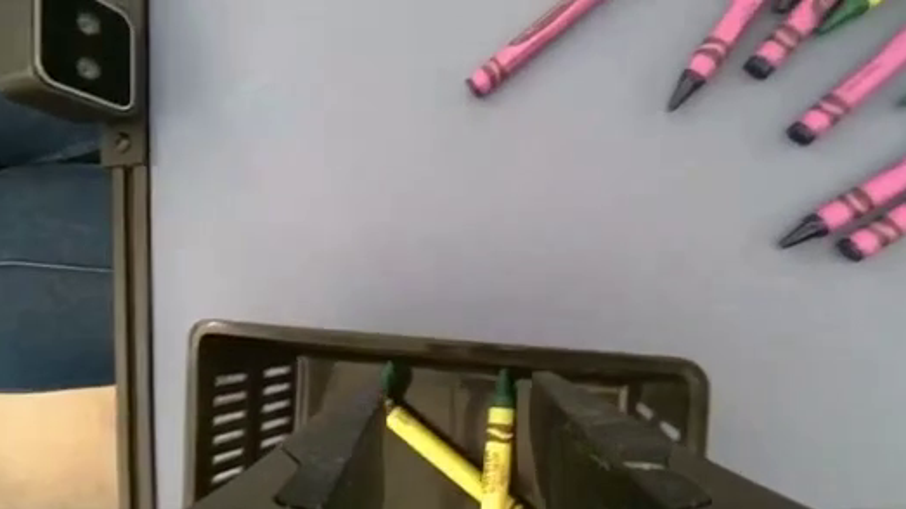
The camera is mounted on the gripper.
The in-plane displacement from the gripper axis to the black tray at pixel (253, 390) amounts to 67mm left and 48mm down.
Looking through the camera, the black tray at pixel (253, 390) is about 213mm away.
